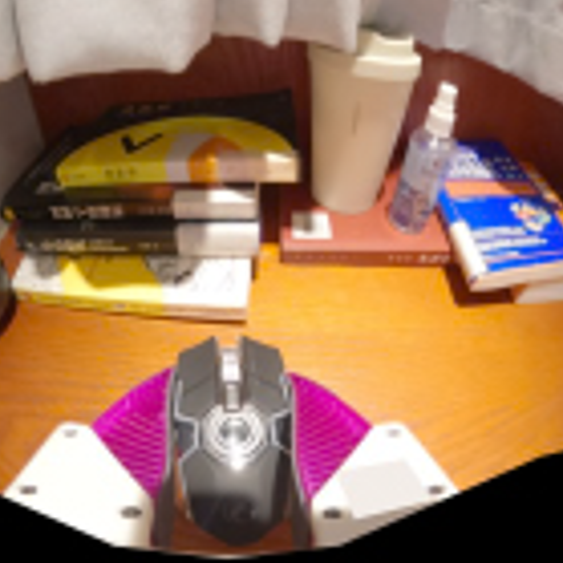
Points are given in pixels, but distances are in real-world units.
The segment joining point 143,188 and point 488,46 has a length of 14.5 inches.
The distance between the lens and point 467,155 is 14.2 inches.
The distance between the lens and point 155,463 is 3.5 inches.
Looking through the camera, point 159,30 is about 4.3 inches away.
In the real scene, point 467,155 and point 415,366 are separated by 10.4 inches, point to point.
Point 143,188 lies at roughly 10.1 inches from the camera.
